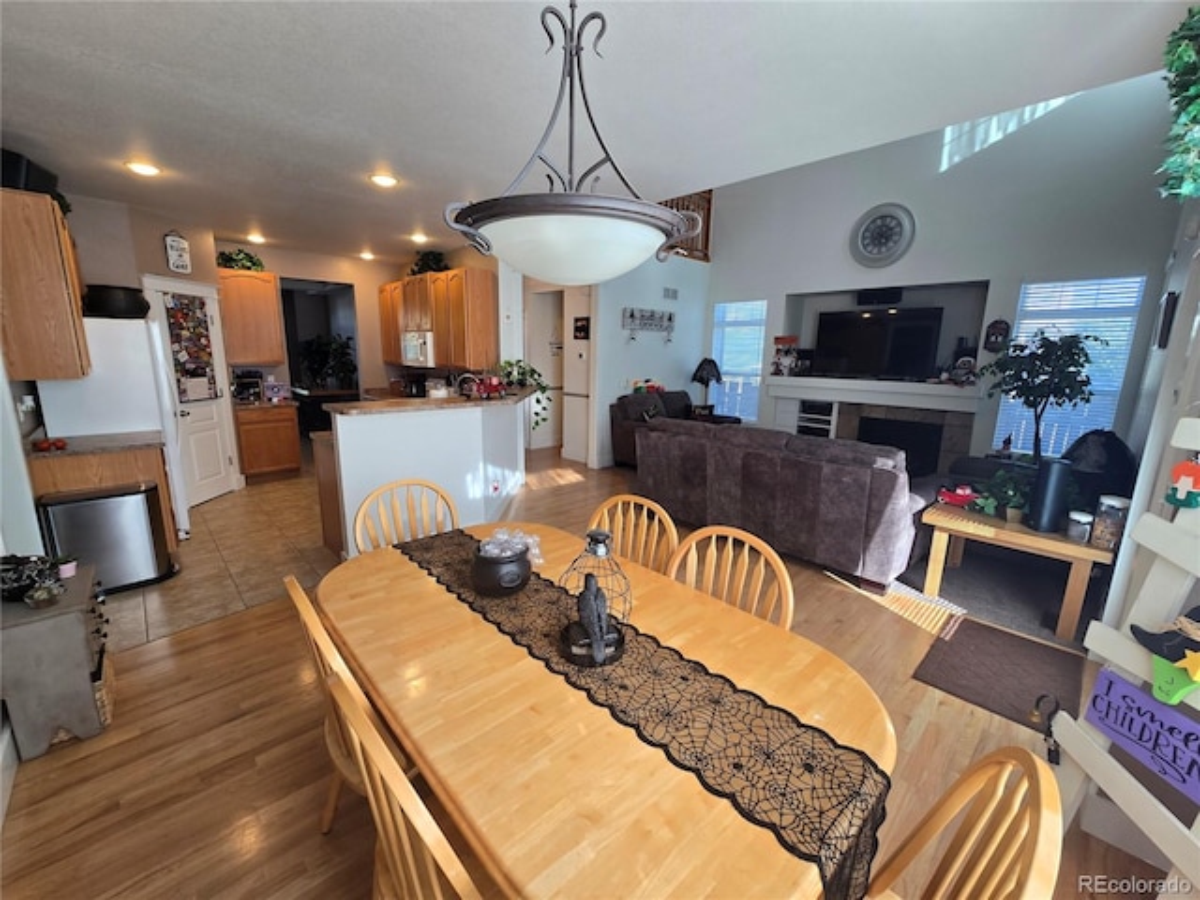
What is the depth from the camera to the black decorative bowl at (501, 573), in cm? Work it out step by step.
Edges: (470, 573), (531, 573)
Physical size across the view ≈ 18.9 cm
Size in the image = 531 - 470 = 61 px
Focal length ≈ 490 px
Distance from the camera = focal length · physical size / size in the image = 490 · 18.9 / 61 = 151.8 cm
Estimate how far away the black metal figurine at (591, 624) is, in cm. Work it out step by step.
Edges: (591, 573), (596, 664)
Physical size across the view ≈ 23.0 cm
Size in the image = √((596 - 591)² + (664 - 573)²) = 91 px
Distance from the camera = focal length · physical size / size in the image = 490 · 23.0 / 91 = 123.8 cm
